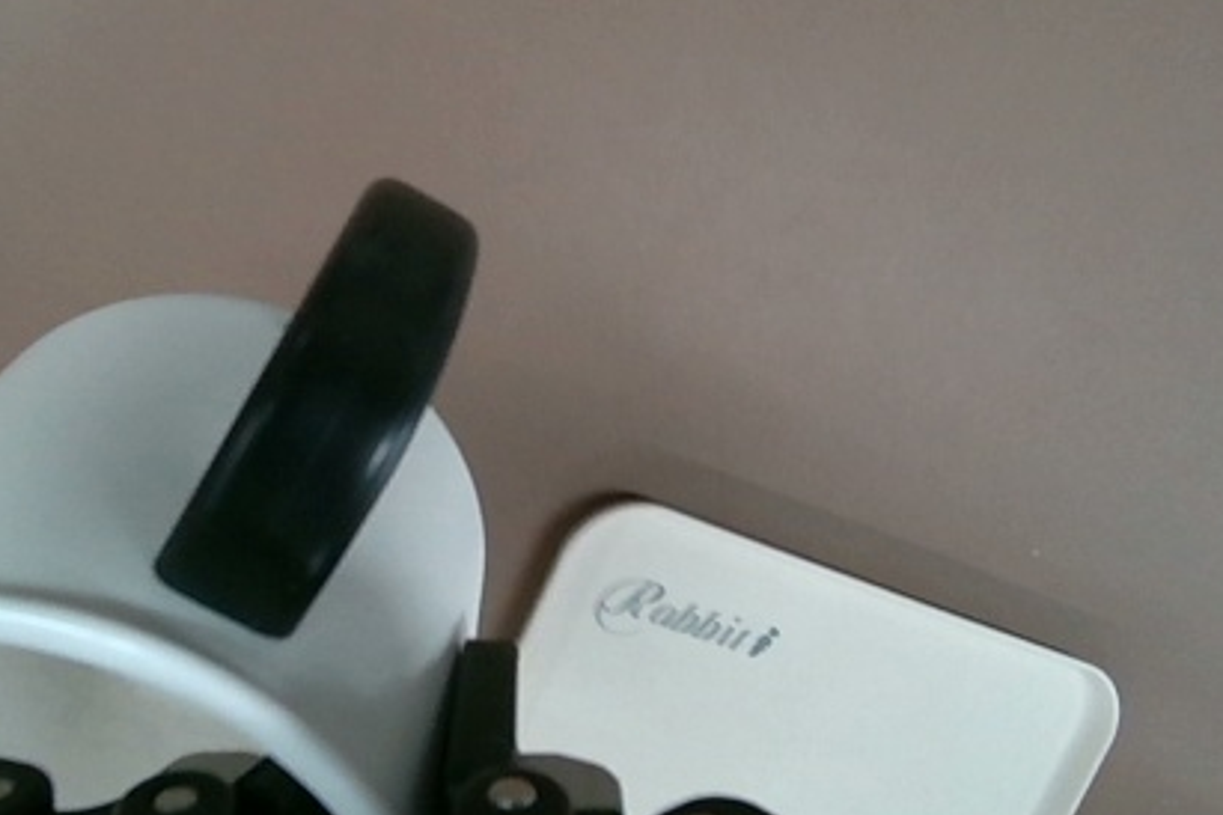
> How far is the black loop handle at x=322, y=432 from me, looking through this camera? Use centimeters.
10
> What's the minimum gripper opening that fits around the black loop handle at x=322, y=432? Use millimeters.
14
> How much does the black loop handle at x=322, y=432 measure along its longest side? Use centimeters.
4
